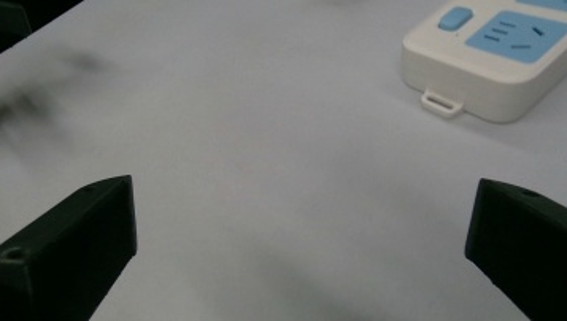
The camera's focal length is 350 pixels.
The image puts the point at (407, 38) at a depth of 198 mm.
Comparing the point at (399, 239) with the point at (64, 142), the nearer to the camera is the point at (399, 239).
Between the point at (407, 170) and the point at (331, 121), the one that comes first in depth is the point at (407, 170).
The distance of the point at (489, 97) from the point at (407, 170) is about 52 mm.
